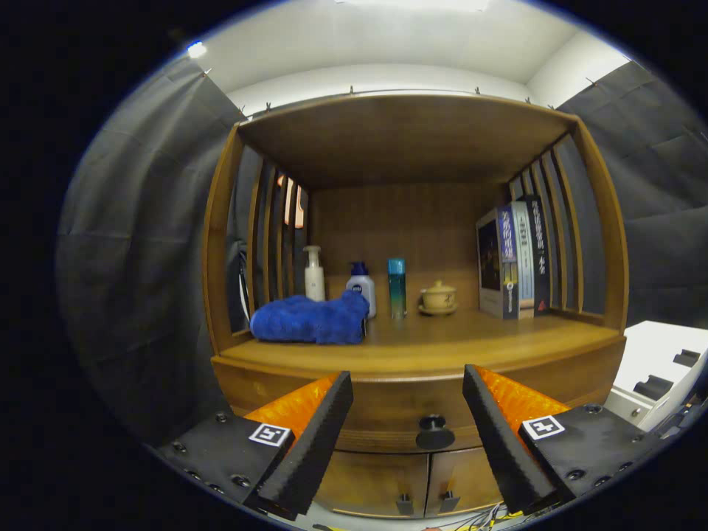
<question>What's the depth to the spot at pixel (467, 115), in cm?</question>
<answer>24.9 centimetres</answer>
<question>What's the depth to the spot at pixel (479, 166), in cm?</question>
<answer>41.1 centimetres</answer>
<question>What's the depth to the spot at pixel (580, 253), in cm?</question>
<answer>24.2 centimetres</answer>
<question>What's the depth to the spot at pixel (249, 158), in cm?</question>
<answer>102.6 centimetres</answer>
